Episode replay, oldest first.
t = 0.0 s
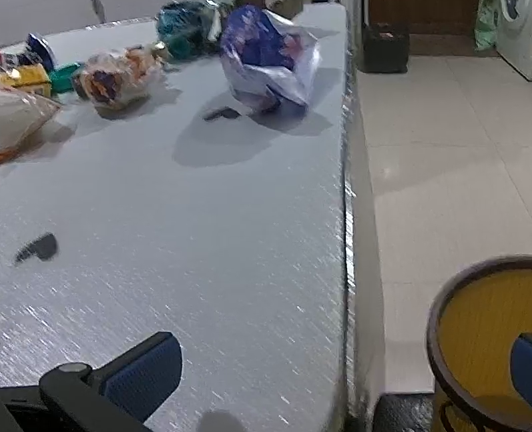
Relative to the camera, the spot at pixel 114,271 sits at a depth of 22.8 cm.
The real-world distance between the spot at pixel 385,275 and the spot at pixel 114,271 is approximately 114.5 cm.
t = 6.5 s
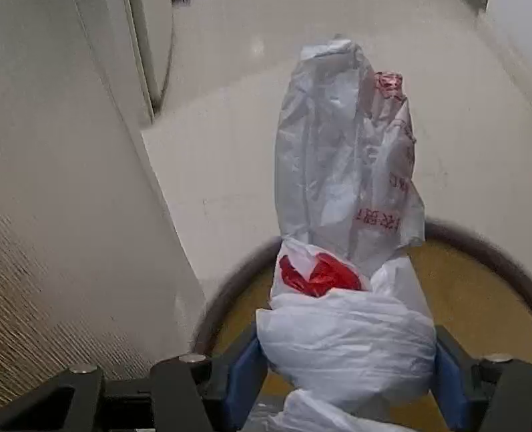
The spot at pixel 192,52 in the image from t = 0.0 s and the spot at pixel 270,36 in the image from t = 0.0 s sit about 16.0 cm from each other.
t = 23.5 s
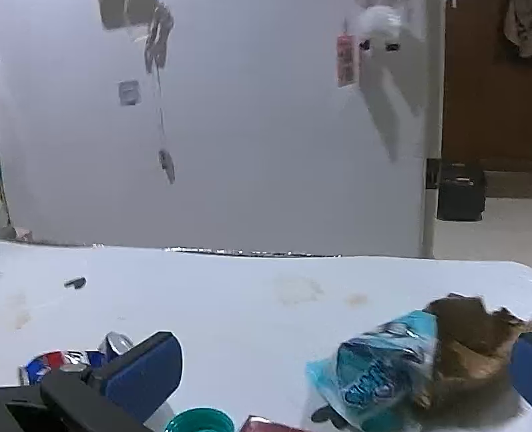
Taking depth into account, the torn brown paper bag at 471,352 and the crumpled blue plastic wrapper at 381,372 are 8.1 cm apart.
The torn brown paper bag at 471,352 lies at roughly 34.0 cm from the camera.
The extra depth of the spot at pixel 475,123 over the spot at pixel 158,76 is 177.5 cm.
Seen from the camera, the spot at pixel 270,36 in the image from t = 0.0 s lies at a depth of 38.3 cm.
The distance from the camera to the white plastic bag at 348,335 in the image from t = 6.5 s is 11.7 cm.
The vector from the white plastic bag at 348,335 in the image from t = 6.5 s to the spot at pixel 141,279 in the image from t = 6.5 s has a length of 35.9 cm.
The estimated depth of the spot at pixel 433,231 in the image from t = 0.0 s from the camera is 142.5 cm.
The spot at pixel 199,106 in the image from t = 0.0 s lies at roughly 39.0 cm from the camera.
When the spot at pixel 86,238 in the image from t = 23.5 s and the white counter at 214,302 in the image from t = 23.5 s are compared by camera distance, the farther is the spot at pixel 86,238 in the image from t = 23.5 s.
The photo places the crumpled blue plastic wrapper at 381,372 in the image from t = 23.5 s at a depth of 31.4 cm.
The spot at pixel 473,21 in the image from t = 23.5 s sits 264.8 cm from the camera.
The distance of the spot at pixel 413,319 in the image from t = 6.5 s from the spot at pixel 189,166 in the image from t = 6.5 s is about 107.3 cm.
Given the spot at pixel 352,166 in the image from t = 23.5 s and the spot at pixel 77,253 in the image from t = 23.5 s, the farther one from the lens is the spot at pixel 352,166 in the image from t = 23.5 s.
